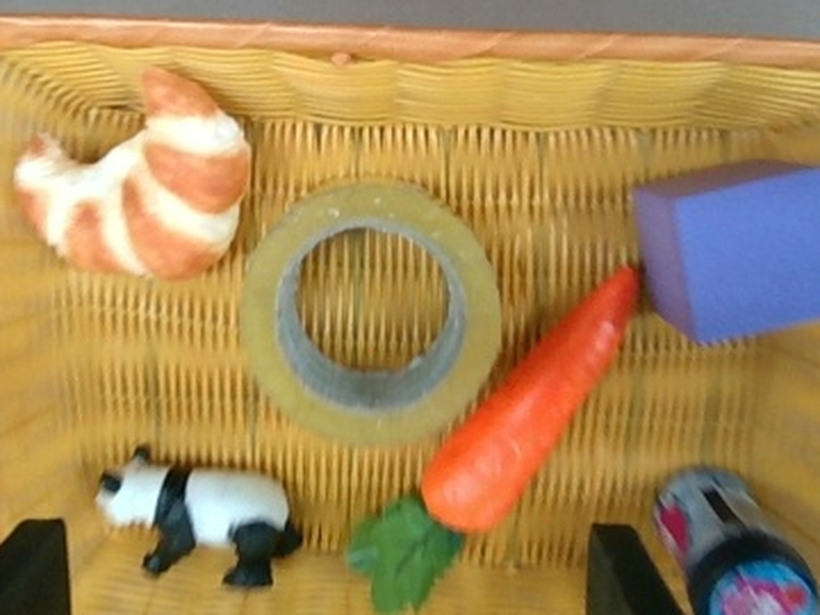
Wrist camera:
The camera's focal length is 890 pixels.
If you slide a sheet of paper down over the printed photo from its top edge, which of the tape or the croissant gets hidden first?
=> the croissant
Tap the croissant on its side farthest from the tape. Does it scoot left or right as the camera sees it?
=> right
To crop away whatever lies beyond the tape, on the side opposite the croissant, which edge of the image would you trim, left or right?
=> right
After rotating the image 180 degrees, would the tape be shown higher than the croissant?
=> yes
